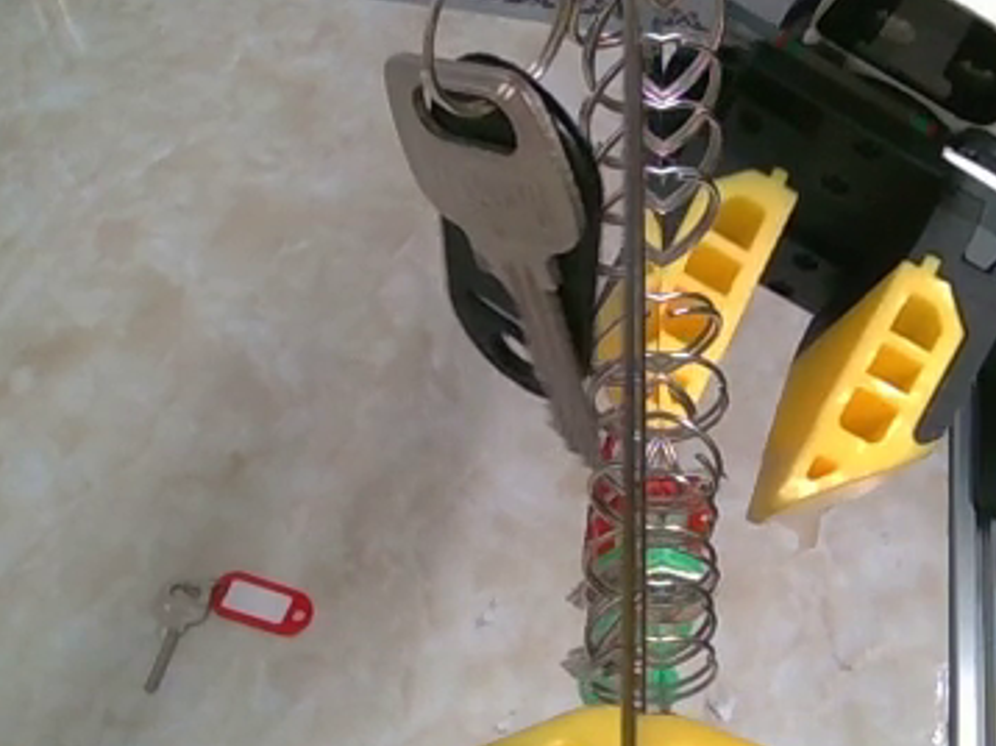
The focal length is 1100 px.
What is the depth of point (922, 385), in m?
0.23
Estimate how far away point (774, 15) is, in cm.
82.1
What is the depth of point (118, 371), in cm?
58.1
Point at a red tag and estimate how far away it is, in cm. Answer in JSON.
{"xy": [243, 597], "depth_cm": 50.8}
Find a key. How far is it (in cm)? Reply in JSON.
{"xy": [182, 608], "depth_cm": 50.4}
